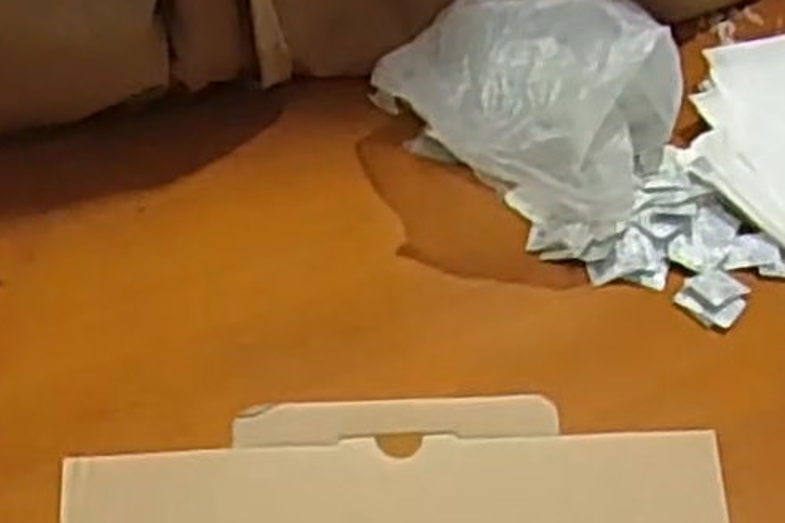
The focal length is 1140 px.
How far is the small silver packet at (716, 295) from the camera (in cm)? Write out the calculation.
Endpoints: (685, 278), (739, 318)
Real size ≈ 4.4 cm
Apparent size = sqrt((739 - 685)^2 + (318 - 278)^2) = 67 px
Distance = focal length * real size / apparent size = 1140 * 4.4 / 67 = 74.9 cm
